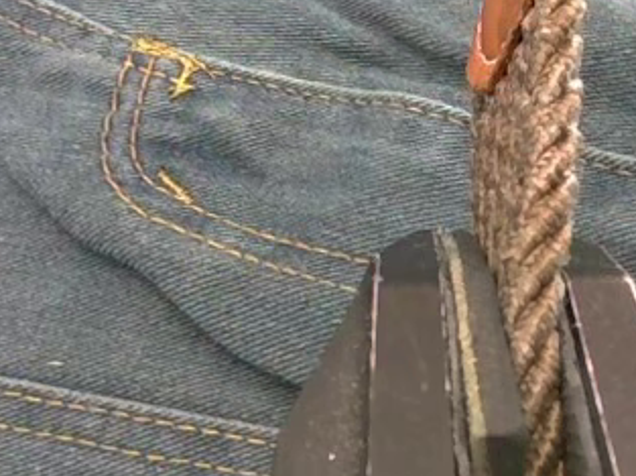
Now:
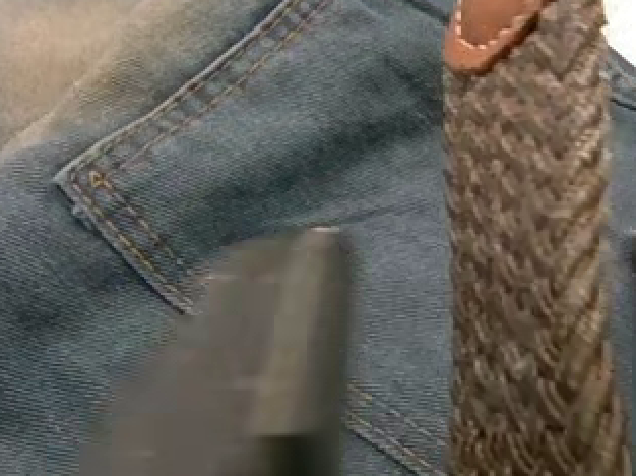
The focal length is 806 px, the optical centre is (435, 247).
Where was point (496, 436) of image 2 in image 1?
on the gripper
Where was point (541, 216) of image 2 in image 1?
moved
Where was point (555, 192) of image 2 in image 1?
moved
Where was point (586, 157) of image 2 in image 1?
moved
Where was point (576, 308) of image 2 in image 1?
moved
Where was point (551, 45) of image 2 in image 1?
moved
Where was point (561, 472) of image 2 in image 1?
on the gripper
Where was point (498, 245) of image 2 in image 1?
moved
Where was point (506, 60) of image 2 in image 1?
on the gripper
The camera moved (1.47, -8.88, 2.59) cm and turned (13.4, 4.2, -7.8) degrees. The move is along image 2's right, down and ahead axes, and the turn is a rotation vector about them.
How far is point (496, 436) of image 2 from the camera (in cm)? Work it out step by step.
In image 1: it moves with the camera, so can't triangulate
Depth: about 8.3 cm
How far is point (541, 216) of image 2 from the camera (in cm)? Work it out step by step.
In image 1: it moved, so can't triangulate
Depth: about 8.6 cm
